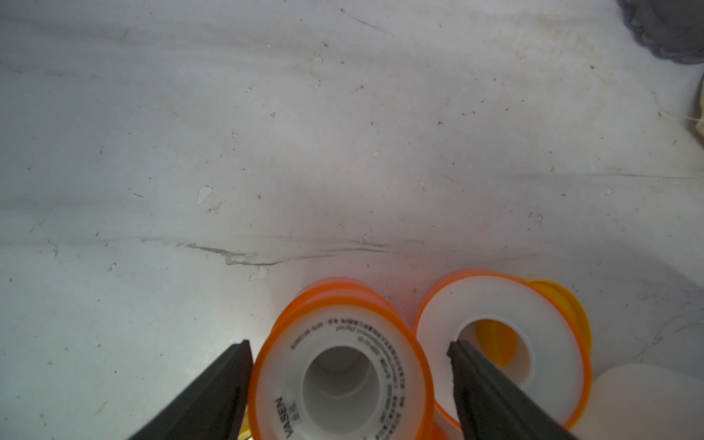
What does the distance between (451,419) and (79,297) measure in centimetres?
20.5

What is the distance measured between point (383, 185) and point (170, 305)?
140mm

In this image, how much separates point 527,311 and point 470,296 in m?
0.02

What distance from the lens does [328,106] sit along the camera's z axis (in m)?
0.16

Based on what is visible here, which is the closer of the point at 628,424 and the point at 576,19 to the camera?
the point at 628,424

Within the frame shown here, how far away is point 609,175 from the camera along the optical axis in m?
0.17

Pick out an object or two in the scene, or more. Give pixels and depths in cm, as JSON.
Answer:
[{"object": "orange-rimmed plastic sealing tape spool", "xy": [343, 327], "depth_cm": 9.9}]

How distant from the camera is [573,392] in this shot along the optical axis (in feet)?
0.34

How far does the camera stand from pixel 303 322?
98mm

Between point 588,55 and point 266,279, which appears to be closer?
point 266,279

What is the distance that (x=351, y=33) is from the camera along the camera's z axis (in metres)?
0.17

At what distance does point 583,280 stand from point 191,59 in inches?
11.13

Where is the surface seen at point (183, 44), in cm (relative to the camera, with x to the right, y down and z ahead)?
(-10.4, -10.0, 15.6)

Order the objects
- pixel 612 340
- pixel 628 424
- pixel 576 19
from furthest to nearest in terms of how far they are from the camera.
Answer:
pixel 576 19
pixel 612 340
pixel 628 424

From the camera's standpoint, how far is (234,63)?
157mm

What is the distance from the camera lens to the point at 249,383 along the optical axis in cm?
9.5

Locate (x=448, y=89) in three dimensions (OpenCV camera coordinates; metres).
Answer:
(0.068, -0.079, 0.166)

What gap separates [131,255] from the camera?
141 millimetres
